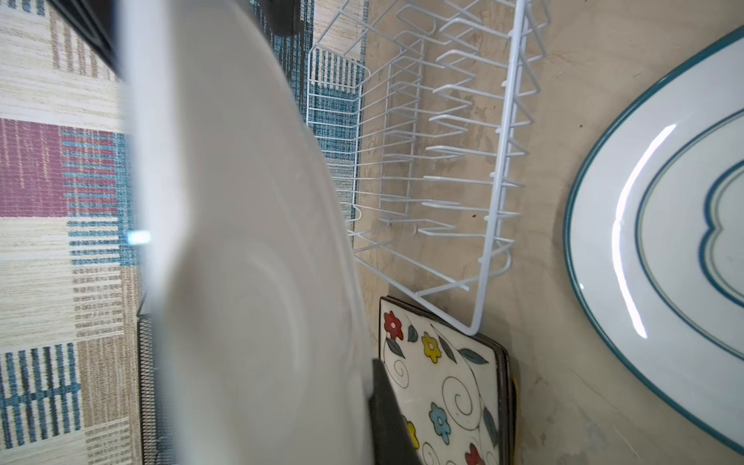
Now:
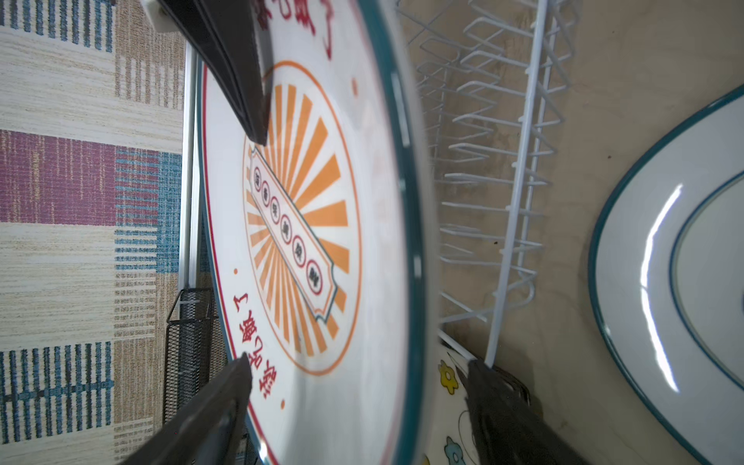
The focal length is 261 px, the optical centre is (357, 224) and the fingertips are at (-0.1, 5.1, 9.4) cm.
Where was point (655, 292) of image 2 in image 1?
[624, 248]
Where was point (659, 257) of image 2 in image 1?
[628, 216]
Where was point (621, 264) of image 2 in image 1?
[593, 225]
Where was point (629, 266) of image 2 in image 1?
[601, 226]
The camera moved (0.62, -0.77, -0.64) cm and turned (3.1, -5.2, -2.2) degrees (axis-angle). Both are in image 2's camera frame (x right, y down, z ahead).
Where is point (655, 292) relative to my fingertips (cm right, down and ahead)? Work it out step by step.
In image 1: (624, 248)
Lens distortion: small
Corrected for the turn = (624, 248) rotated by (-3.1, 5.2, 2.2) degrees = (679, 278)
Parallax in x = 679 − 655 = 24 px
Pixels from centre = 679 − 357 = 322 px
Depth = (focal length × move right − pixels from centre × move ahead) ÷ parallax = (261 × 0.62 − 322 × (-0.64)) ÷ 24 = (161.82 − (-206.08)) ÷ 24 = 367.9 ÷ 24 = 15.3 cm
Right of the camera ≈ 17.6 cm
Down from the camera ≈ 3.8 cm
From the fingertips = (right, down, depth) − fingertips = (17.6, 3.8, 15.3) − (-0.1, 5.1, 9.4) = (17.7, -1.3, 5.9) cm
Between the fingers? no
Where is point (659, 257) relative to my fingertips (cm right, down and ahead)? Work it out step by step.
In image 1: (628, 216)
Lens distortion: small
Corrected for the turn = (628, 216) rotated by (-3.1, 5.2, 2.2) degrees = (683, 242)
Parallax in x = 683 − 659 = 24 px
Pixels from centre = 683 − 357 = 326 px
Depth = (focal length × move right − pixels from centre × move ahead) ÷ parallax = (261 × 0.62 − 326 × (-0.64)) ÷ 24 = (161.82 − (-208.64)) ÷ 24 = 370.46 ÷ 24 = 15.4 cm
Right of the camera ≈ 18.0 cm
Down from the camera ≈ 1.8 cm
From the fingertips = (right, down, depth) − fingertips = (18.0, 1.8, 15.4) − (-0.1, 5.1, 9.4) = (18.1, -3.3, 6.0) cm
Between the fingers? no
